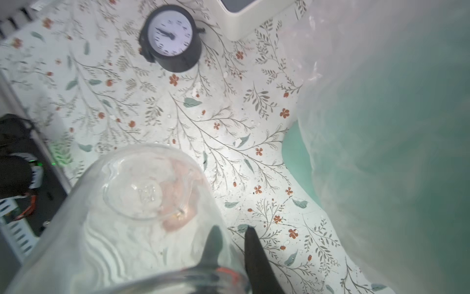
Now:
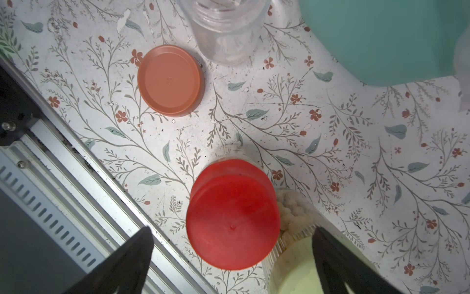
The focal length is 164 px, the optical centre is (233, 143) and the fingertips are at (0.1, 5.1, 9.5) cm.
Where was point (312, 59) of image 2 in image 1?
[291, 190]
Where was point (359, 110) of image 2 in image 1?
[328, 233]
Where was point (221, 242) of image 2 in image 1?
out of view
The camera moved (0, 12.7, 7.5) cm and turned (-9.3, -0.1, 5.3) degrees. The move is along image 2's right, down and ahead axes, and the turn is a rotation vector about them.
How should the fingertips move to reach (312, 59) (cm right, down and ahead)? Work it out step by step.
In image 1: (291, 190)
Lens distortion: small, but non-square pixels can throw off triangulation
Depth ≈ 22.6 cm
Right of the camera ≈ 10.9 cm
Down from the camera ≈ -10.8 cm
Offset = (right, down, depth) - fingertips = (10.9, -10.8, 22.6) - (0.1, 5.1, 9.5) = (10.8, -15.9, 13.1) cm
Would the fingertips close on that exact spot? no
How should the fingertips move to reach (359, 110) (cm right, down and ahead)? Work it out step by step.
In image 1: (328, 233)
Lens distortion: small, but non-square pixels can throw off triangulation
Depth ≈ 23.4 cm
Right of the camera ≈ 18.0 cm
Down from the camera ≈ -4.4 cm
Offset = (right, down, depth) - fingertips = (18.0, -4.4, 23.4) - (0.1, 5.1, 9.5) = (17.9, -9.5, 13.9) cm
Would the fingertips close on that exact spot? no
